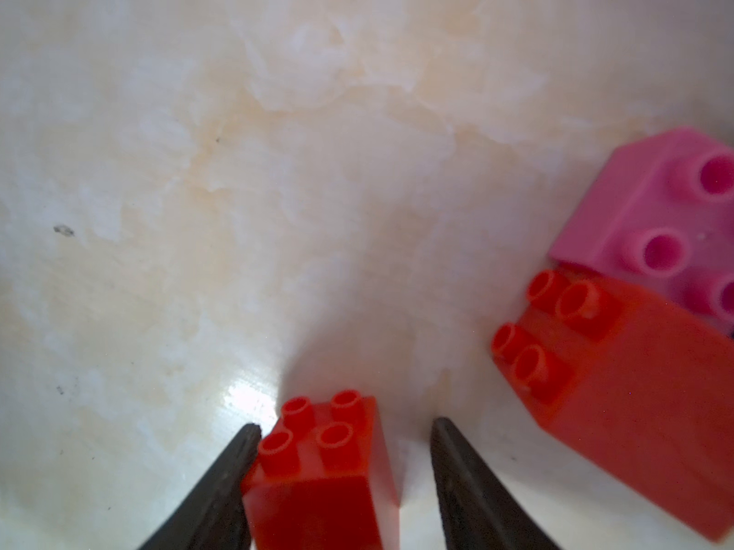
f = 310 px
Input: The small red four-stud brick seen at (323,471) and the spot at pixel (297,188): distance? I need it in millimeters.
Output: about 72 mm
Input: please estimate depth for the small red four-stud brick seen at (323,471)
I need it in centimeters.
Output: about 7.0 cm
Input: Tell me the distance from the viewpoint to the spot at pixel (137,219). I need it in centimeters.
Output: about 10.0 cm
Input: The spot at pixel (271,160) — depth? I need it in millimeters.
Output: about 94 mm
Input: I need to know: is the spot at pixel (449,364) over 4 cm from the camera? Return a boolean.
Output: true
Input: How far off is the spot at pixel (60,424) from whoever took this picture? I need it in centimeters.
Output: about 11.6 cm
